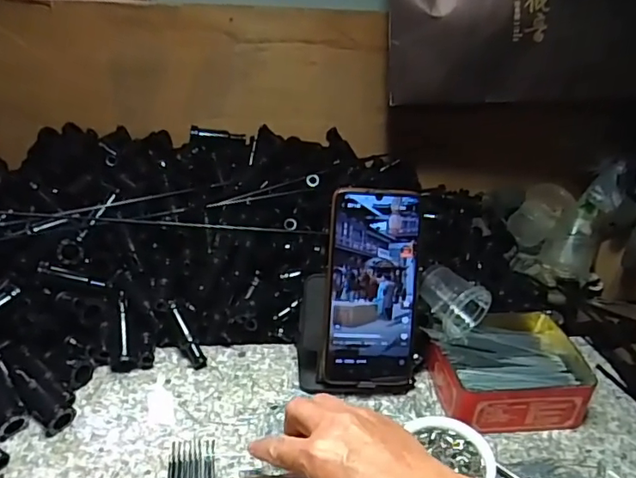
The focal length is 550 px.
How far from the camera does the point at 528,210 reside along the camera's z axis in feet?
2.31

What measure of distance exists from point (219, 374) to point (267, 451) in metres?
0.14

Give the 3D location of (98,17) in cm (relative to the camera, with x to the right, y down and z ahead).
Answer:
(-24.1, -24.2, 60.0)

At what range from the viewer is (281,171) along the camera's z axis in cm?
62.9

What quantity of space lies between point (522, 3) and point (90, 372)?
549 millimetres

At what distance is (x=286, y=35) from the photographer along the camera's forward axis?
63.6 cm

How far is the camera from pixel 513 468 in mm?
434

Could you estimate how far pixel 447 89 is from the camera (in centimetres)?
58.0

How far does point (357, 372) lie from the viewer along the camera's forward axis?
1.562 feet

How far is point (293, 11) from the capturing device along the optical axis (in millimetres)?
629

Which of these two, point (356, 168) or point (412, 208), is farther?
point (356, 168)

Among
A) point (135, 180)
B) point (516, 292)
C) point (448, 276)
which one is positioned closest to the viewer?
point (448, 276)

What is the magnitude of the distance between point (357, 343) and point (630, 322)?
1.184ft

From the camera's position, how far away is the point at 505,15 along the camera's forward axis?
560 mm

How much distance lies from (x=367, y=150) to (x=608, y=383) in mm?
378

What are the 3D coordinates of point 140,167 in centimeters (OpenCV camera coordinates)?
(-18.7, -7.6, 57.7)

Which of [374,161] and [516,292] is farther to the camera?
[374,161]

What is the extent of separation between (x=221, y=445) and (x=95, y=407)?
0.381 feet

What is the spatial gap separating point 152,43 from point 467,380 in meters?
0.49

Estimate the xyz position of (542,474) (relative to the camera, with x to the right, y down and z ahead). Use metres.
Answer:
(0.176, 0.184, 0.428)

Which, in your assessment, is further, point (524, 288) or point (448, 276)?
point (524, 288)

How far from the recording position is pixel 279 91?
66.2 centimetres

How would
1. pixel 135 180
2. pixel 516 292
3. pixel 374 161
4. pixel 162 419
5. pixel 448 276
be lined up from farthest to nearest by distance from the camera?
1. pixel 374 161
2. pixel 516 292
3. pixel 135 180
4. pixel 448 276
5. pixel 162 419
